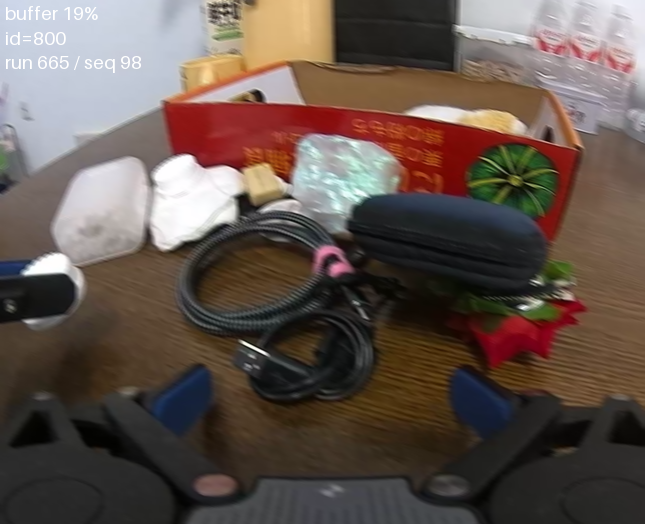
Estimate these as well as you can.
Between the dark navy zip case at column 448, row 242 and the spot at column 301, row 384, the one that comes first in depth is the dark navy zip case at column 448, row 242.
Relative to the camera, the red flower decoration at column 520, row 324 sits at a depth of 149 mm.
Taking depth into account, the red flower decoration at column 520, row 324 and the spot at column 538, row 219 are 112 mm apart.
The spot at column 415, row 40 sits 539 mm from the camera.
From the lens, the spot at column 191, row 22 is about 783 mm away.
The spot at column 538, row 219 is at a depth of 229 mm.
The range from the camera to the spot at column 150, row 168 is 378 mm.
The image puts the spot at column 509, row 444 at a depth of 65 mm.
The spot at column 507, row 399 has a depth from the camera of 95 mm.
